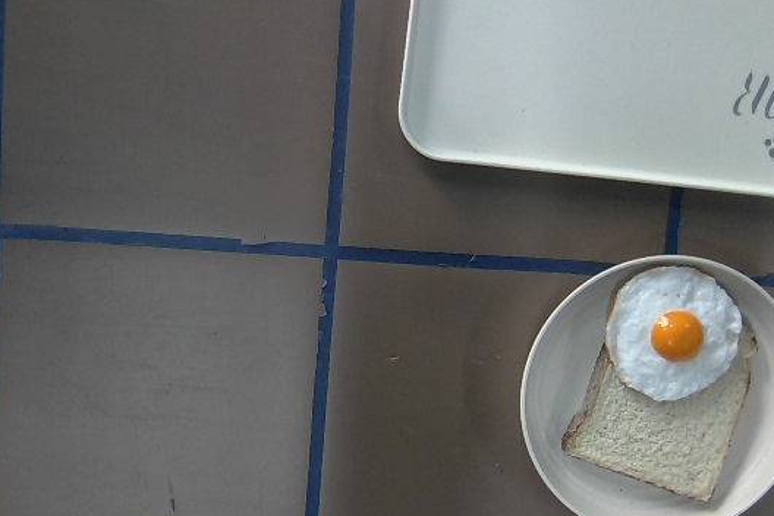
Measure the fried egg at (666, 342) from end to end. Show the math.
True size ~ 9.0 cm
Opposite edges: (642, 391), (702, 272)
Apparent size = sqrt((702 - 642)**2 + (391 - 272)**2) = 133 px
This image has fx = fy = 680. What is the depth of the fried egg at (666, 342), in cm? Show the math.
Depth = focal length * true size / apparent size = 680 * 9.0 / 133 = 46.0 cm
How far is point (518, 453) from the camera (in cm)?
49.3
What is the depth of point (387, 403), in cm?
49.1
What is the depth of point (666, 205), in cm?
47.7
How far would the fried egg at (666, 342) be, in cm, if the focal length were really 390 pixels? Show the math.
Depth = focal length * true size / apparent size = 390 * 9.0 / 133 = 26.4 cm
